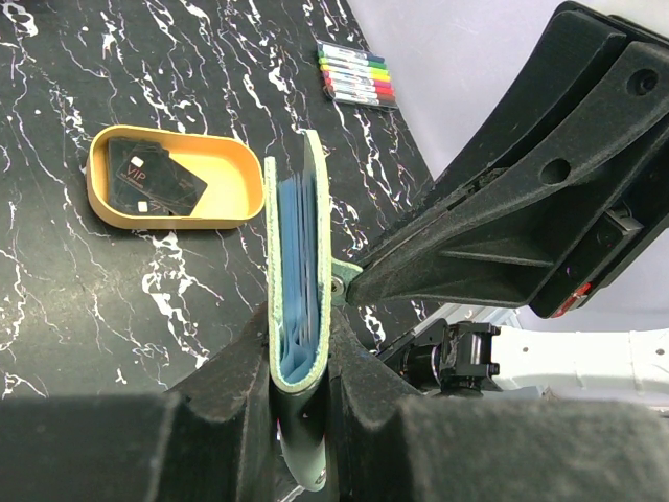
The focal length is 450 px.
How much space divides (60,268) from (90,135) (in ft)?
0.493

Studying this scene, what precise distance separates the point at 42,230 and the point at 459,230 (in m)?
0.415

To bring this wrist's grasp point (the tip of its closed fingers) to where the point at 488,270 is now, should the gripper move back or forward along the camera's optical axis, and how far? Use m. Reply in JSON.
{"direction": "forward", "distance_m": 0.035}

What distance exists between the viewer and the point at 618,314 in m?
0.716

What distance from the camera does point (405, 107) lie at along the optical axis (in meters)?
0.819

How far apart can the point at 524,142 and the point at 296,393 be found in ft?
0.389

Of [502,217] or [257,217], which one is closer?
[502,217]

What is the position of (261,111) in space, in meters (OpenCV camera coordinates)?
(-0.101, -0.193, 0.622)

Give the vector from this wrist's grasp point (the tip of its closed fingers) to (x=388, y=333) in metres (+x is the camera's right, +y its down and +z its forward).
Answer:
(0.087, 0.098, 0.499)

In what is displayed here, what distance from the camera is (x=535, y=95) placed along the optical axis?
0.158m

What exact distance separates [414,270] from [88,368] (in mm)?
370

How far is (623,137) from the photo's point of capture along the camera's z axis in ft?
0.456

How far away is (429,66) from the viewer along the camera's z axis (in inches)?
30.50

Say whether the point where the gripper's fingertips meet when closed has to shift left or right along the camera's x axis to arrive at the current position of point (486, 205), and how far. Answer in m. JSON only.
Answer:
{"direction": "right", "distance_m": 0.062}

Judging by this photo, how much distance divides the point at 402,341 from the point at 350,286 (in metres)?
0.508

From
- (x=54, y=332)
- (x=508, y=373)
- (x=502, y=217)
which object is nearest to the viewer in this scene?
(x=502, y=217)

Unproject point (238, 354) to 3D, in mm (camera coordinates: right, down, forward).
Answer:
(-20, 22, 95)

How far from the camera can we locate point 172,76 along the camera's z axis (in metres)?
0.551

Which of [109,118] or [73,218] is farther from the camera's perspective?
[109,118]

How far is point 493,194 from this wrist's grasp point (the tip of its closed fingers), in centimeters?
7.5

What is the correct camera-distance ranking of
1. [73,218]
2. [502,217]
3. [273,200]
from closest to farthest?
[273,200] → [502,217] → [73,218]

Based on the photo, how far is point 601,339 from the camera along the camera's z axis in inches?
18.98

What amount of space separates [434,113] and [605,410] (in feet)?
2.681

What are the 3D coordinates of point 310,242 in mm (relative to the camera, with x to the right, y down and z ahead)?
(-6, -2, 111)

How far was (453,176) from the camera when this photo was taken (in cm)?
16.7

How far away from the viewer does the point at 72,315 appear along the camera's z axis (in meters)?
0.413

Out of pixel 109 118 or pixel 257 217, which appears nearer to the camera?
pixel 109 118
